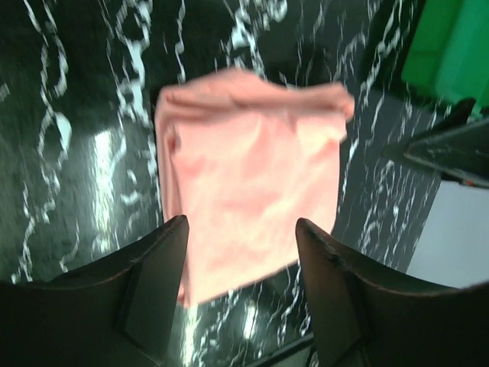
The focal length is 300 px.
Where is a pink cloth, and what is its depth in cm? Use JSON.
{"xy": [248, 145], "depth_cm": 28.7}
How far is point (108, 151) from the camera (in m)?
0.245
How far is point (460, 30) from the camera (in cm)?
38.9
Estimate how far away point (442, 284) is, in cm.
75.3
